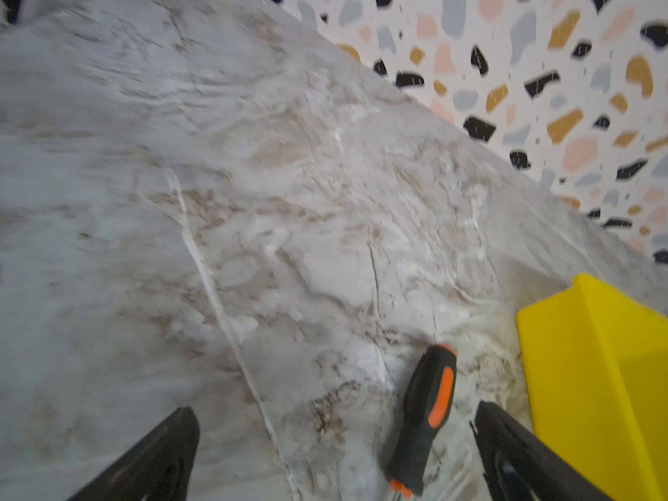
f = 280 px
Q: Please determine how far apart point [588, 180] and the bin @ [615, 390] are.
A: Roughly 46.1 cm
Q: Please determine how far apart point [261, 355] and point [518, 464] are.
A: Roughly 15.1 cm
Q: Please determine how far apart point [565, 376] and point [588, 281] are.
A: Roughly 8.1 cm
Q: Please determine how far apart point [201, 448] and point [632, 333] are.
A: Roughly 41.3 cm
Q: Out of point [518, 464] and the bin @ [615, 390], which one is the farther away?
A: The bin @ [615, 390]
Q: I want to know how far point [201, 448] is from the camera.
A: Roughly 15.2 cm
